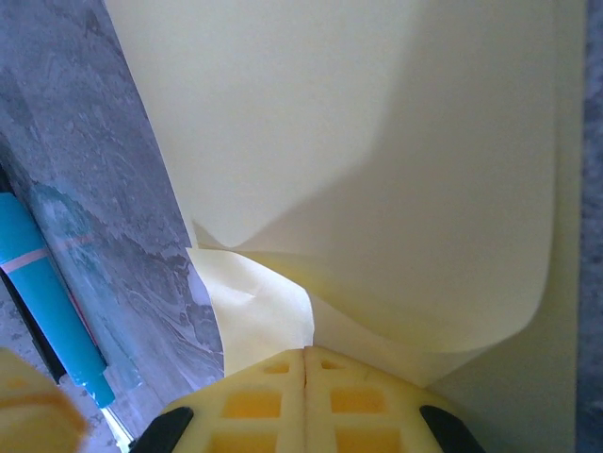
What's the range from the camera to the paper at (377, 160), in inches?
Estimated at 2.3 inches.
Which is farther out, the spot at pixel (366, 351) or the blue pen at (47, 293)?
The farther one is the blue pen at (47, 293).
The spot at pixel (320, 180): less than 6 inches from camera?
Yes.
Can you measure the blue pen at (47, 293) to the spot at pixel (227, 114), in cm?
About 37.2 centimetres, straight-line.
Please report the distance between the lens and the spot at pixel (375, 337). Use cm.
I'd say 7.4 centimetres.
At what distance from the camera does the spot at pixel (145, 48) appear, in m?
Roughly 0.095 metres from the viewpoint.
